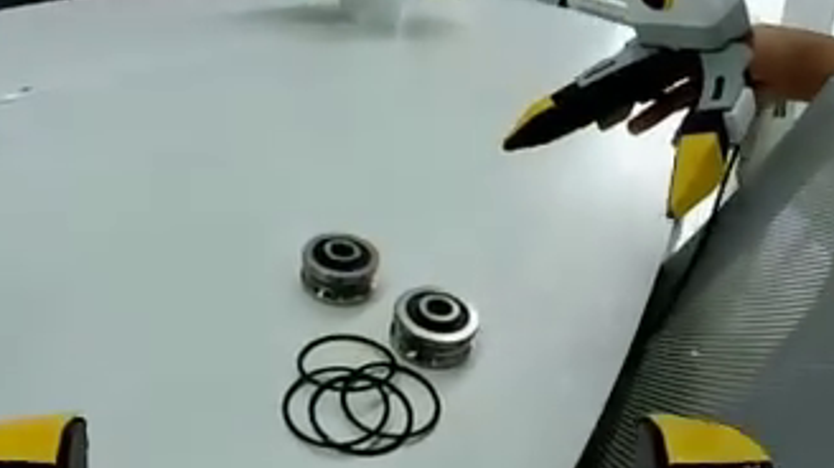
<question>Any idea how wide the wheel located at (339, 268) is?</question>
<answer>Approximately 1.6 inches.</answer>
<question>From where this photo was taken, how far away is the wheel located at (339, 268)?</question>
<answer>Approximately 10.8 inches.</answer>
